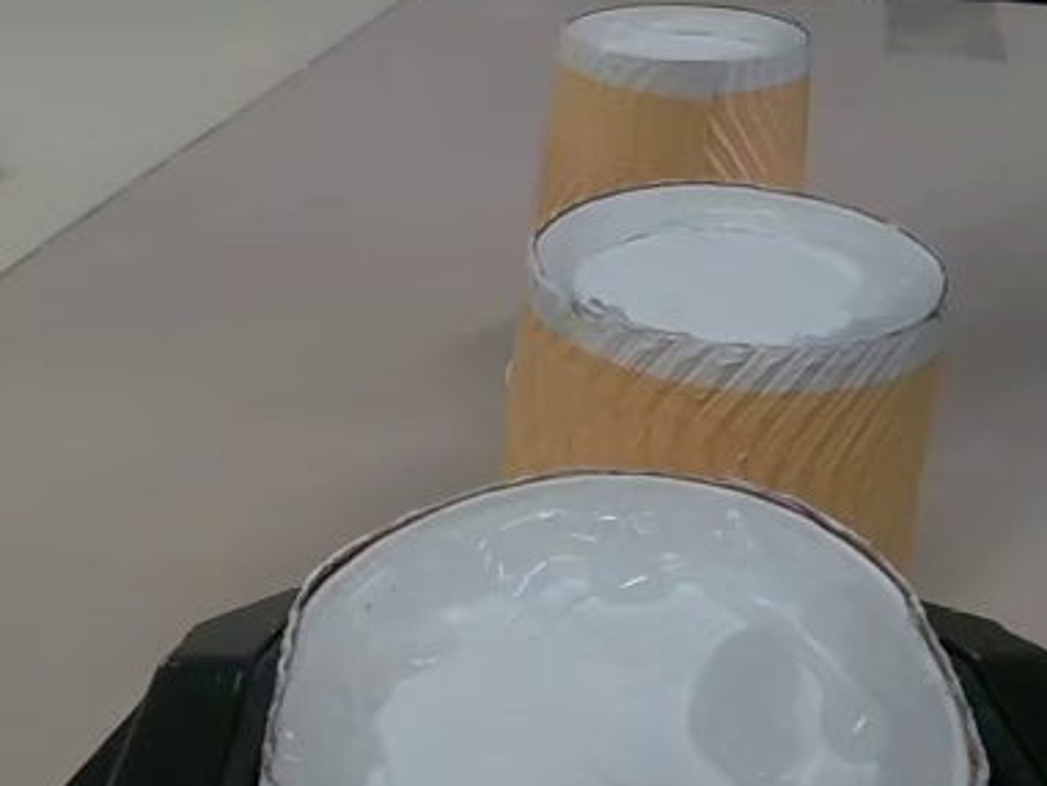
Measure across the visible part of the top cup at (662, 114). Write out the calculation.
Actual size ≈ 5.5 cm
Edge pixels: (550, 114), (806, 114)
Apparent size = 806 − 550 = 256 px
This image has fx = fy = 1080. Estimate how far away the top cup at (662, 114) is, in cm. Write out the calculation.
Depth = focal length × actual size / apparent size = 1080 × 5.5 / 256 = 23.2 cm
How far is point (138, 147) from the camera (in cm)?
42.8
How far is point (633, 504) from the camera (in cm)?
8.5
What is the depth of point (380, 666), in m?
0.075
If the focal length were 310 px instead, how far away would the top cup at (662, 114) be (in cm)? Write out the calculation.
Depth = focal length × actual size / apparent size = 310 × 5.5 / 256 = 6.7 cm
